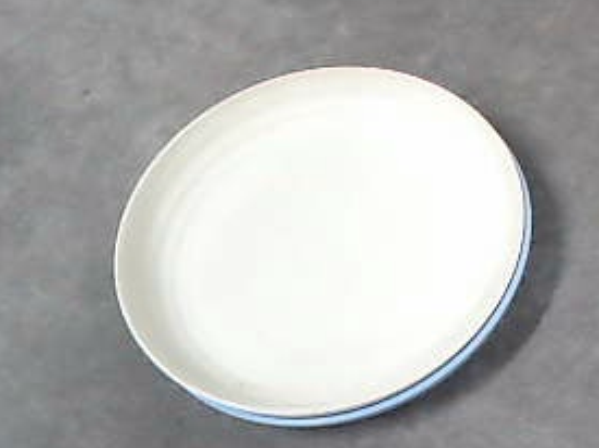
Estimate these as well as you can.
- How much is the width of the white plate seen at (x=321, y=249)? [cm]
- 19.4 cm.
